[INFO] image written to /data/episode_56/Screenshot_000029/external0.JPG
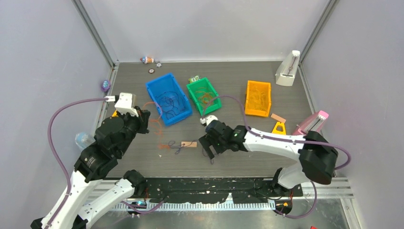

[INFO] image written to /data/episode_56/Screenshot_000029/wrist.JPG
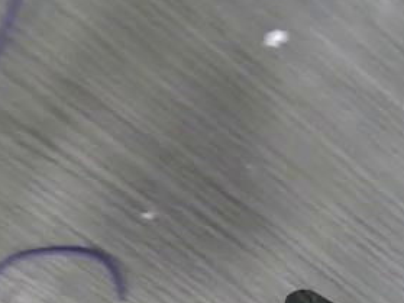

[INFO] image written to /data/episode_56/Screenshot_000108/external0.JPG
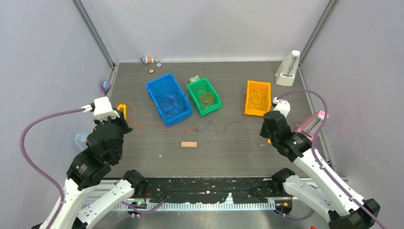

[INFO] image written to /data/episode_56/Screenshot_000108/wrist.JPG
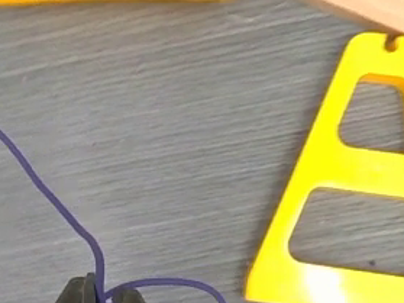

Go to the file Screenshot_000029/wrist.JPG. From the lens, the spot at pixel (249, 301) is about 0.200m away.
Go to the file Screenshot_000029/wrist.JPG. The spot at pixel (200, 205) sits 0.191m from the camera.
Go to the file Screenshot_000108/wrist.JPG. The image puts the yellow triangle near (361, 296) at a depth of 0.276m.
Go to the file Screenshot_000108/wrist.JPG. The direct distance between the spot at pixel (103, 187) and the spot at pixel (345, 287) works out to 0.118m.
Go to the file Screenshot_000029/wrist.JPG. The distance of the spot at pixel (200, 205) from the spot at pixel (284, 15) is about 0.058m.
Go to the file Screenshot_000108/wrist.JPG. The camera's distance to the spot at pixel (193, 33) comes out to 0.308m.
